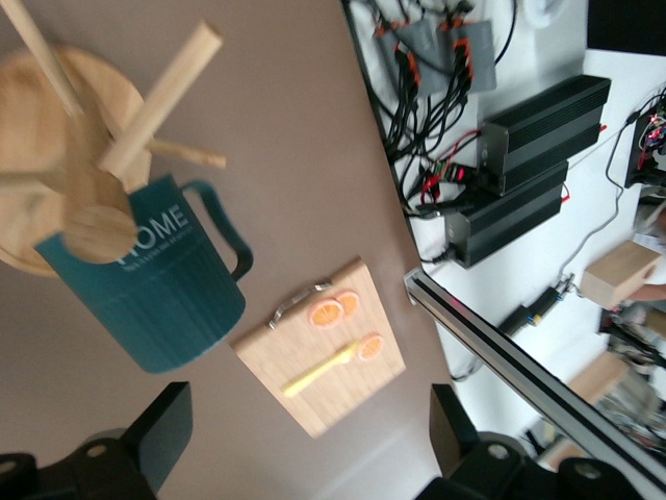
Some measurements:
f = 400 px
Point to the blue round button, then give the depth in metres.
No blue round button in view
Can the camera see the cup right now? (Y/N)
Y
